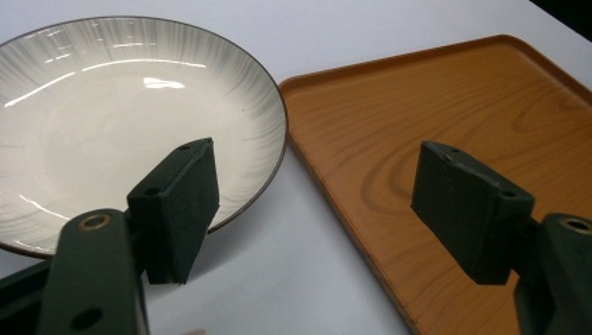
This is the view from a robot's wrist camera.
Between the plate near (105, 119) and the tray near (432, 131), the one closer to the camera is the plate.
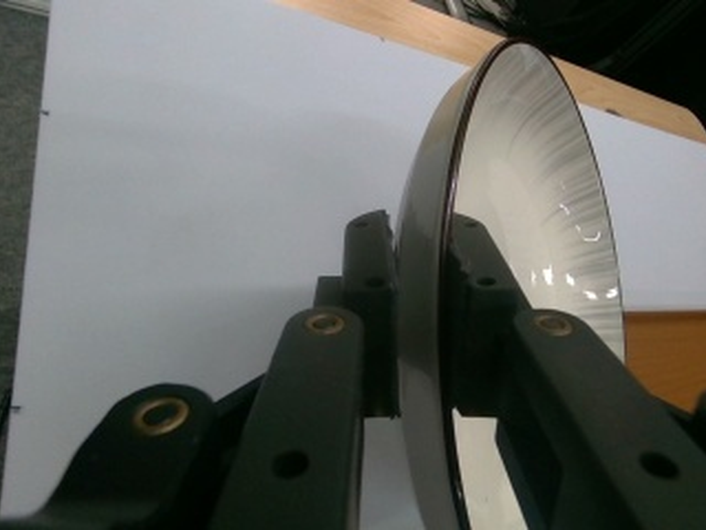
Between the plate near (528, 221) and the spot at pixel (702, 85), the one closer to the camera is the plate near (528, 221).
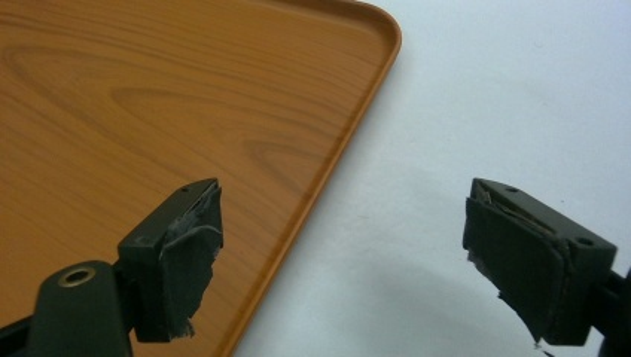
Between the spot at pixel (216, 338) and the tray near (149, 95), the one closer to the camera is the spot at pixel (216, 338).
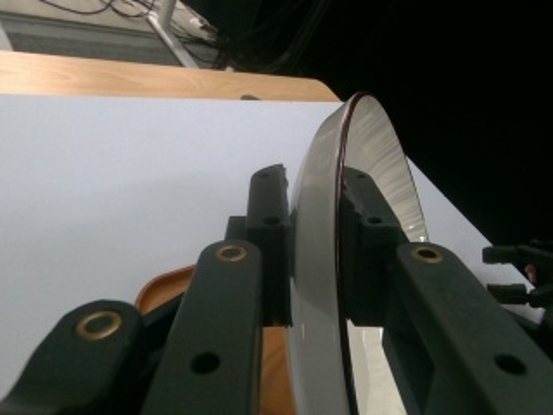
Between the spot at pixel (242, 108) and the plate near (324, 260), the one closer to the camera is the plate near (324, 260).
